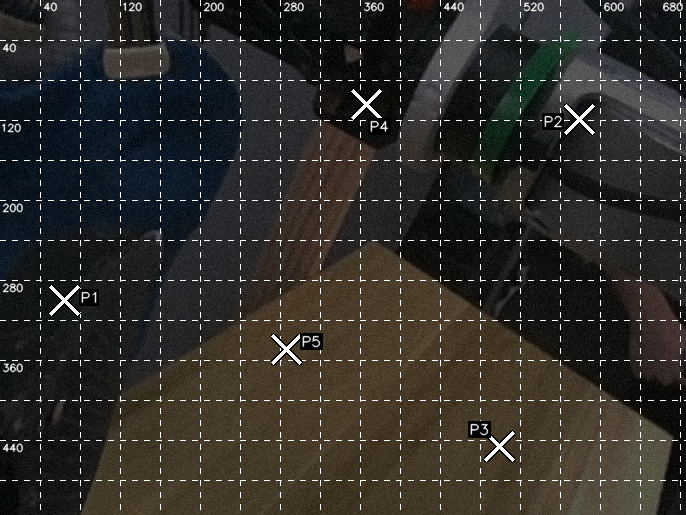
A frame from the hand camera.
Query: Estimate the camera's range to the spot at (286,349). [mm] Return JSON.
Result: {"answer_mm": 524}
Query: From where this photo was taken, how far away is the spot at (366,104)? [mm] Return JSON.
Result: {"answer_mm": 277}
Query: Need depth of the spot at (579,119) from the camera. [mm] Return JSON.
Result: {"answer_mm": 256}
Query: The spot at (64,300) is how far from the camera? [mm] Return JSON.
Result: {"answer_mm": 72}
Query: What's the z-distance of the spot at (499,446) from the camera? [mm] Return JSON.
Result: {"answer_mm": 480}
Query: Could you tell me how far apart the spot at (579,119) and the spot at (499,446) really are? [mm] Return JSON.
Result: {"answer_mm": 272}
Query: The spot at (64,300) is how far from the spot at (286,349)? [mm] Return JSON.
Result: {"answer_mm": 455}
